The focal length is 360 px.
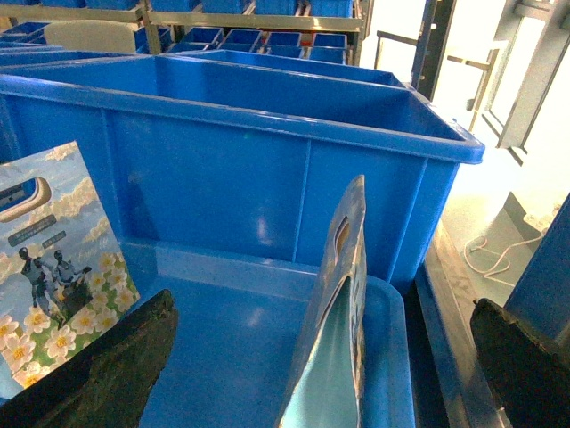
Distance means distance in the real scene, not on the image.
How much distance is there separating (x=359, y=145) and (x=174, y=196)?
0.189 meters

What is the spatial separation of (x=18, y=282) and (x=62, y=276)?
34mm

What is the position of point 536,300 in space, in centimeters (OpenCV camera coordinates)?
(15.1, 4.8, 21.6)

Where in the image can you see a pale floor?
[481, 233]

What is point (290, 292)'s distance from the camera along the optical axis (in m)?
0.361

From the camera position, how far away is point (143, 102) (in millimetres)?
306

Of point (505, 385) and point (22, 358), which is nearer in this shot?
point (505, 385)

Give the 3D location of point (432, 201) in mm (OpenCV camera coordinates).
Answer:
(128, -19, 322)

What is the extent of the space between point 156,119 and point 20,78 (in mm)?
132

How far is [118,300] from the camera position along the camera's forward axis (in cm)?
32.0

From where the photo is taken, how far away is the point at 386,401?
0.250m

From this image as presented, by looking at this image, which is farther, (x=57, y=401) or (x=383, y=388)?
(x=383, y=388)

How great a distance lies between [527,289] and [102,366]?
24.7 centimetres

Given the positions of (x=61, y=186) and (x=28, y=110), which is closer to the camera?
(x=61, y=186)

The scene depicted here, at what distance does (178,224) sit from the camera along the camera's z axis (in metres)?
0.376

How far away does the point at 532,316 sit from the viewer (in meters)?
0.219

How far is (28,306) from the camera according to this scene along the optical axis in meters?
0.241

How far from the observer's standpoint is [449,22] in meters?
0.701
